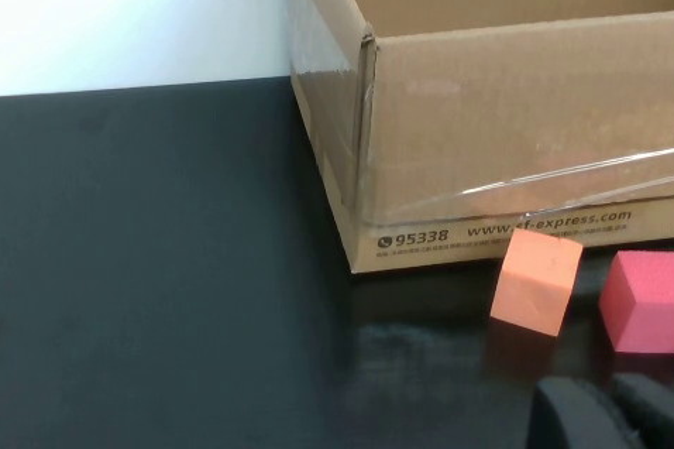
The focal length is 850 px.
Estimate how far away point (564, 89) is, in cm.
40.1
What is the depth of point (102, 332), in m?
0.443
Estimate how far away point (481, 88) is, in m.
0.393
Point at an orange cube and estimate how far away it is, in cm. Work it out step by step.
Pixel: (536, 280)
Opposite edges: (524, 328), (547, 235)
Span in the image = √((547 - 524)² + (328 - 235)²) = 96 px
Actual span ≈ 5.0 cm
Distance = focal length × actual span / span in the image = 850 × 5.0 / 96 = 44.3 cm
